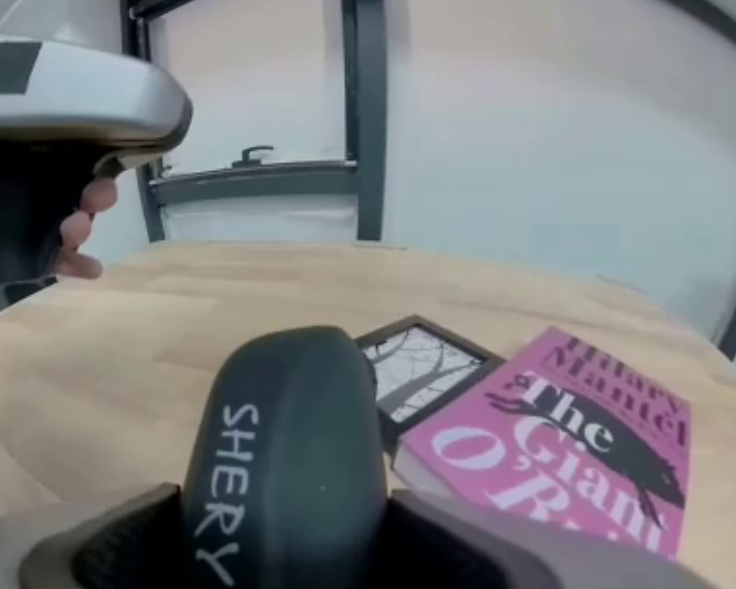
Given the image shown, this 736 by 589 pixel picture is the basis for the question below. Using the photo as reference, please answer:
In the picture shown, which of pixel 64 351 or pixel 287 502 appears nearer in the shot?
pixel 287 502

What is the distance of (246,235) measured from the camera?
1079 millimetres

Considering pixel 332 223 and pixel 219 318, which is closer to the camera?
pixel 219 318

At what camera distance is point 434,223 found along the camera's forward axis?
1014 millimetres

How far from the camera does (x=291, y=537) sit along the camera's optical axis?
60 mm

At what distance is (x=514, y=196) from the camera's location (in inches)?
37.99

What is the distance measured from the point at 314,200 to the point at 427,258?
55.4 cm

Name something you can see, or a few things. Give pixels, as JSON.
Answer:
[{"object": "glasses case", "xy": [289, 512]}]

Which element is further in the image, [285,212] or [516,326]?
[285,212]

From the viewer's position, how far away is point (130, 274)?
473 millimetres

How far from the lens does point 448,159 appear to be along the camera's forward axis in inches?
37.00

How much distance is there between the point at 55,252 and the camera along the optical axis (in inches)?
3.26

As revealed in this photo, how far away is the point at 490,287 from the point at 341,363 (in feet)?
1.426

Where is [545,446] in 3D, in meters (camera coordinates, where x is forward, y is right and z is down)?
(0.153, 0.108, 0.082)

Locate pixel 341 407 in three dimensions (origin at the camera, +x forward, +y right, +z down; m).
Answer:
(0.097, -0.008, 0.039)

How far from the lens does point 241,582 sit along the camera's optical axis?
4.9 centimetres

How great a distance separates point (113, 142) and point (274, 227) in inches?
40.88

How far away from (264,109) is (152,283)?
80.6 cm
